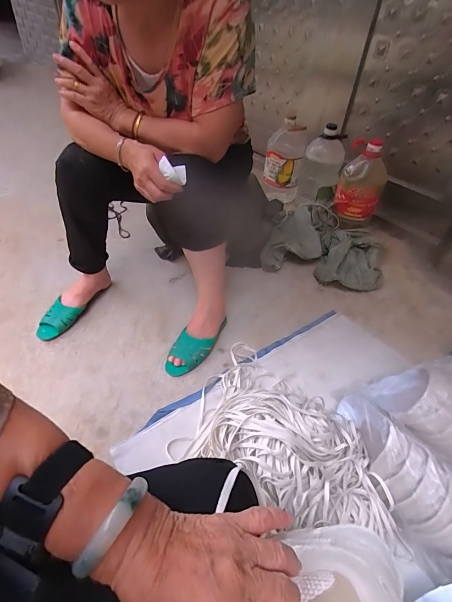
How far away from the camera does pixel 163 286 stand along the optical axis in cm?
112.1

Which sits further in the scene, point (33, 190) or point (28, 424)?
point (33, 190)

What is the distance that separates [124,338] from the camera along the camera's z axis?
95.8cm

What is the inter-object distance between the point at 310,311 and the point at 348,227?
41.8 centimetres

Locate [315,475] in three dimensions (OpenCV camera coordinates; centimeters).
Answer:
(16.2, 31.4, 61.1)

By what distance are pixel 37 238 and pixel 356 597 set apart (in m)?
1.39

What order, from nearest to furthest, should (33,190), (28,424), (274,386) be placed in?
(28,424)
(274,386)
(33,190)

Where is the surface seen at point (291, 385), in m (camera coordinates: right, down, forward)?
(0.166, 0.214, 0.858)

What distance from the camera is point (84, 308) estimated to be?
3.329 ft

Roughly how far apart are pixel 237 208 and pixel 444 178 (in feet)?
2.60

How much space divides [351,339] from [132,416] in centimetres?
63.2

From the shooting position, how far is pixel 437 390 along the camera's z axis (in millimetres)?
657

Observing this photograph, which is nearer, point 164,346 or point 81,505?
point 81,505

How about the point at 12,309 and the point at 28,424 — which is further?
the point at 12,309

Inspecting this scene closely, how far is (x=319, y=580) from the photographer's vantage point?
0.27 m

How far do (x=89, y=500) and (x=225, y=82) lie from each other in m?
0.71

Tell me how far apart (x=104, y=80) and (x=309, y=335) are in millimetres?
807

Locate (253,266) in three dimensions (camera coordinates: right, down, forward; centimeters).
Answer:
(9.7, -12.1, 118.2)

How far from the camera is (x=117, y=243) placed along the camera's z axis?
4.131 feet

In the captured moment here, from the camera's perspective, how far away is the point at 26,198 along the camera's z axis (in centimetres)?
136.2

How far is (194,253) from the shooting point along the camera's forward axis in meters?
0.80

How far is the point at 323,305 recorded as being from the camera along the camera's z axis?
43.15 inches

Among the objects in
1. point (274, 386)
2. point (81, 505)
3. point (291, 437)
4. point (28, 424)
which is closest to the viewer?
point (81, 505)
